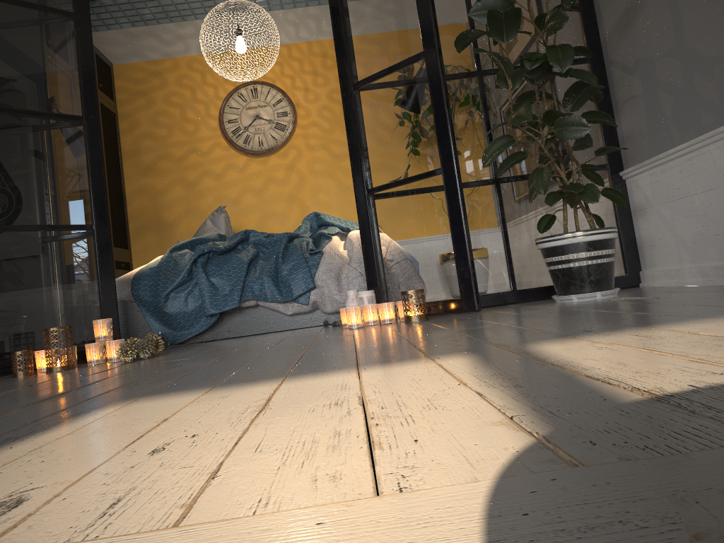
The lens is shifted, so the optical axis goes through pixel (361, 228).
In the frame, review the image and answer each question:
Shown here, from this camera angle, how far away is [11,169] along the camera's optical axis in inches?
113

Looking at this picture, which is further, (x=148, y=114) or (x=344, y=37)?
(x=148, y=114)

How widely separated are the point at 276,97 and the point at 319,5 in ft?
3.35

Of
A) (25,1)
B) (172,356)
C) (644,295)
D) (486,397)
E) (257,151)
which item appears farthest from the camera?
(257,151)

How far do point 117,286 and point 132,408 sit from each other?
2629 mm

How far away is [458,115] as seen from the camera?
3.27 metres

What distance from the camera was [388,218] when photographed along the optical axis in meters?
3.08

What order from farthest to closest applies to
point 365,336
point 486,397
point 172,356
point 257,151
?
point 257,151, point 172,356, point 365,336, point 486,397

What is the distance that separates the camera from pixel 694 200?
2.64m

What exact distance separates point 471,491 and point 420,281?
8.20ft

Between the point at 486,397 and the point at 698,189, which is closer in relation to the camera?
the point at 486,397

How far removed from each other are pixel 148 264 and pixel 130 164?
2.41 metres

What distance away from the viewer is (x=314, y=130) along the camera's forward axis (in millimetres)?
5957

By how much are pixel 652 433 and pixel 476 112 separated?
2.85 m

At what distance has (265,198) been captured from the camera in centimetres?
588

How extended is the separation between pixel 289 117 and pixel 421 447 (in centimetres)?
551

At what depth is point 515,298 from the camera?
3.17 m

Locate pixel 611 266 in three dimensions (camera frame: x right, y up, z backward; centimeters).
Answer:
(108, -16, -270)

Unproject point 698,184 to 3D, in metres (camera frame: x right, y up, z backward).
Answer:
(1.40, 0.19, -2.60)

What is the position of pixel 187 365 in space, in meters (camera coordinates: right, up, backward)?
(-0.57, -0.45, -2.04)

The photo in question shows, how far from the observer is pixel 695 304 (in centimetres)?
176

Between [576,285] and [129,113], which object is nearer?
[576,285]

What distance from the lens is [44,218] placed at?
295cm
